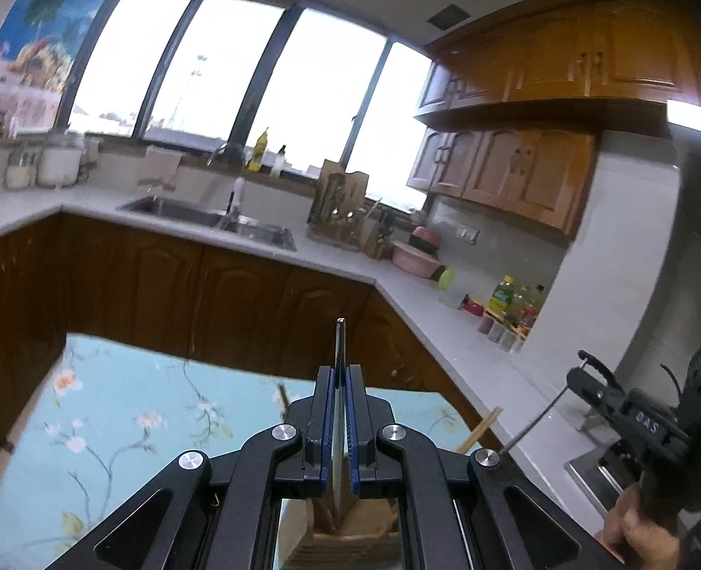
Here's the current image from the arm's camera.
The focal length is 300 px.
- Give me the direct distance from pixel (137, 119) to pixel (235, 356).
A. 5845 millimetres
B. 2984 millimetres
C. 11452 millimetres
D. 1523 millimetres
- D
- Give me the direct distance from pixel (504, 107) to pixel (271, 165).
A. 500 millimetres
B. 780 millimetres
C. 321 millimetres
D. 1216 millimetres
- D
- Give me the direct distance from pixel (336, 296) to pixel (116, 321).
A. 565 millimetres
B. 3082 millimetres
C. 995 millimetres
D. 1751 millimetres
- C
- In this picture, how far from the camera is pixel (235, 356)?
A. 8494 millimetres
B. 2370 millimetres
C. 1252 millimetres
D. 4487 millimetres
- C
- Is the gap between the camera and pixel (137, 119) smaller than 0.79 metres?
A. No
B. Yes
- A
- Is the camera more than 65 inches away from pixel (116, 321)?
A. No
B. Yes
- A
